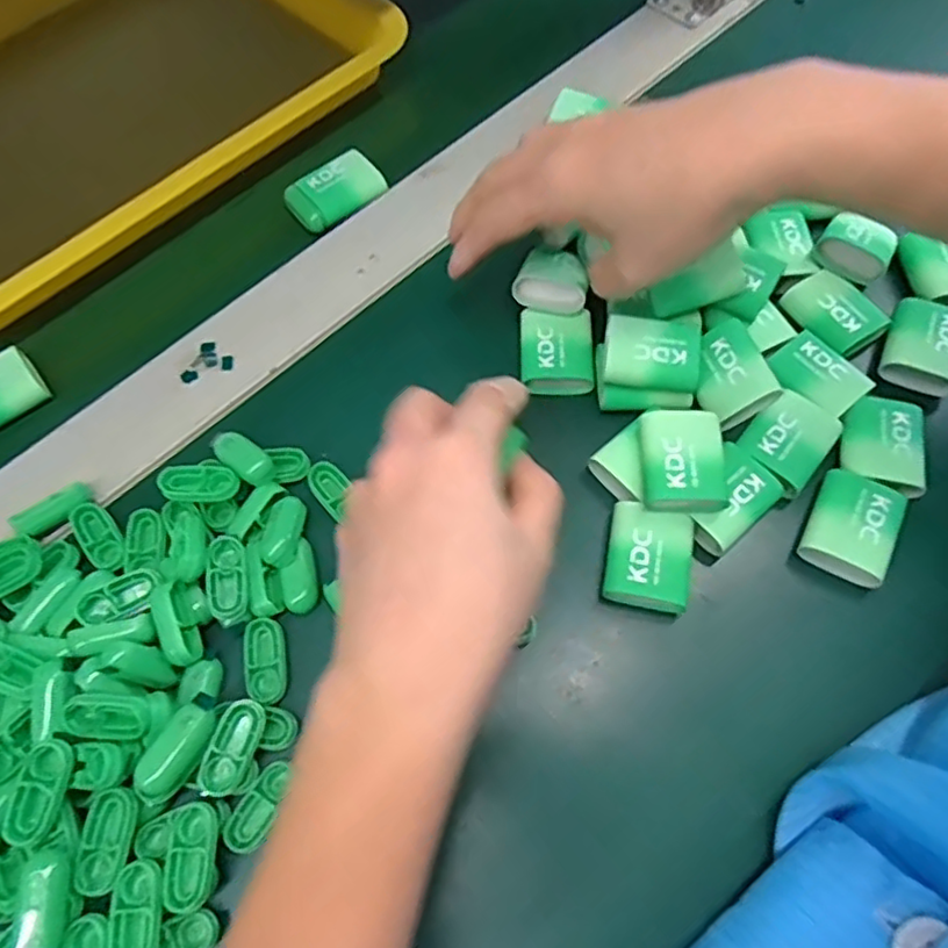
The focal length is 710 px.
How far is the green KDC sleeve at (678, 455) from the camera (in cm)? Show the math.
Opposite edges: (687, 410), (687, 513)
Real size ≈ 4.4 cm
Apparent size = 513 − 410 = 103 px
Depth = focal length × real size ÷ apparent size = 710 × 4.4 ÷ 103 = 30.3 cm
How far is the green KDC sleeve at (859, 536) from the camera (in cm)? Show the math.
Opposite edges: (872, 480), (835, 577)
Real size ≈ 4.5 cm
Apparent size = √((872 − 835)² + (577 − 480)²) = 104 px
Depth = focal length × real size ÷ apparent size = 710 × 4.5 ÷ 104 = 30.7 cm
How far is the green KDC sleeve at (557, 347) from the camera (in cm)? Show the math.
Opposite edges: (557, 314), (557, 396)
Real size ≈ 4.0 cm
Apparent size = 396 − 314 = 82 px
Depth = focal length × real size ÷ apparent size = 710 × 4.0 ÷ 82 = 34.6 cm
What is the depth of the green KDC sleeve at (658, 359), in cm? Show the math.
Opposite edges: (604, 354), (701, 354)
Real size ≈ 4.5 cm
Apparent size = 701 − 604 = 97 px
Depth = focal length × real size ÷ apparent size = 710 × 4.5 ÷ 97 = 32.9 cm
